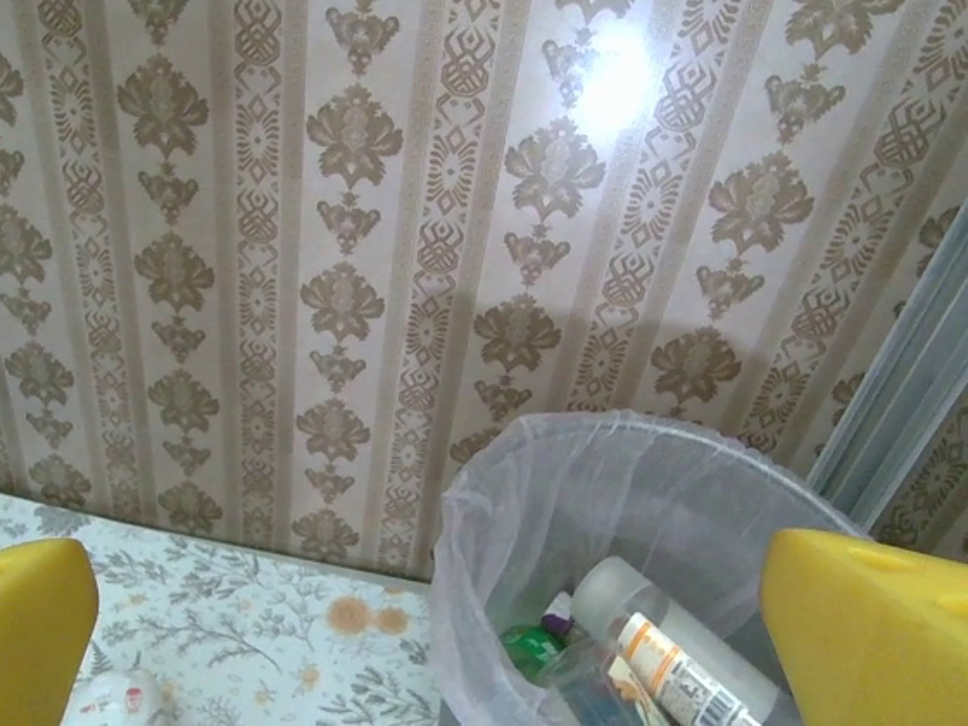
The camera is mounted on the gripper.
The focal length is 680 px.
to avoid bumping into the smooth white-labelled bottle at (613, 592), should the gripper go left or right?
A) right
B) left
B
gripper needs to line up with the bin at (575, 488). which way should it move sideways, left or right?
A) right
B) left
A
If we drive the gripper forward 200 mm, do the fingertips stop short of the point where they'd be even with the bin at (575, 488)?
A) No
B) Yes
B
